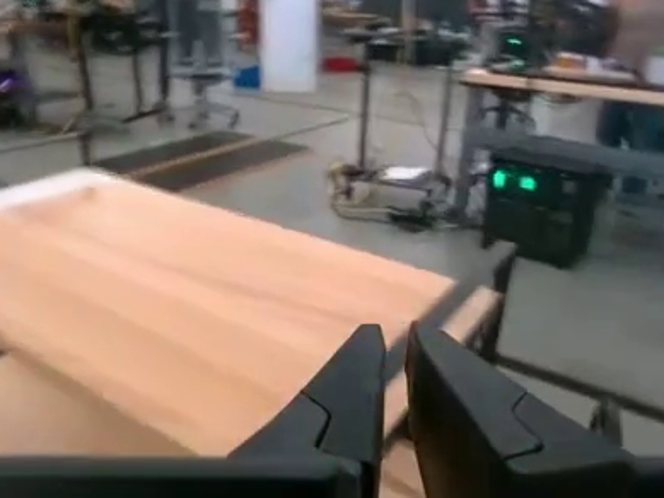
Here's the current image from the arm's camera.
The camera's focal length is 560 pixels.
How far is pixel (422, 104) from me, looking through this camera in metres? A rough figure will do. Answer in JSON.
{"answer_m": 4.4}

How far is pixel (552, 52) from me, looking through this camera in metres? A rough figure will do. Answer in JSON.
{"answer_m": 2.7}

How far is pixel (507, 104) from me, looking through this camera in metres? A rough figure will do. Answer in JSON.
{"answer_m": 2.7}

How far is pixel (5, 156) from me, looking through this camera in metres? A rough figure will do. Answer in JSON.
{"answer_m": 3.9}

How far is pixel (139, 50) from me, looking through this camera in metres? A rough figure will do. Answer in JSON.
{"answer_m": 4.6}

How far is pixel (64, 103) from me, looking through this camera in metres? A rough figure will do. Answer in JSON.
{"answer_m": 4.9}

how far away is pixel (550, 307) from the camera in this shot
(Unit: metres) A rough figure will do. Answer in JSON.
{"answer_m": 2.3}

